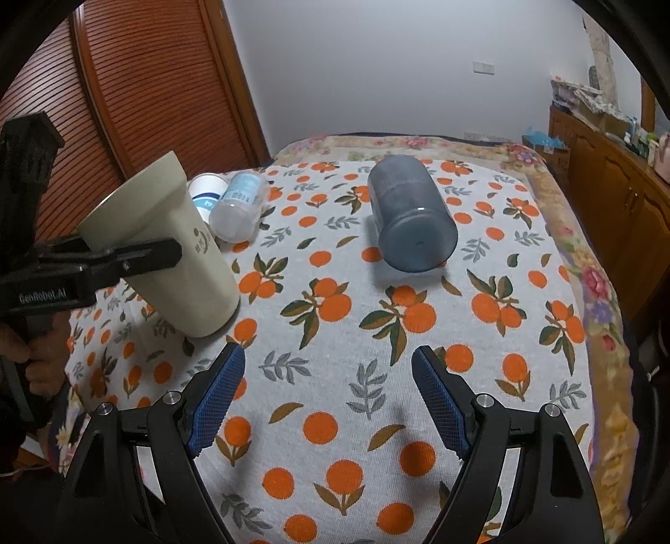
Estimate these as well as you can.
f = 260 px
- Which object lies further away from the lens, the point at (338, 118) or the point at (494, 391)?
- The point at (338, 118).
- Measure how much further back the point at (507, 374) is relative to the point at (351, 482).
- 2.0 centimetres.
- Need depth of the point at (152, 132) from the camera.
- 70.3 centimetres.
- Tell me which of the point at (392, 474) and the point at (300, 93) sits nearer to the lens.
- The point at (392, 474).
- I want to know how far the point at (507, 374) is from the point at (338, 118).
- 225.4 centimetres.
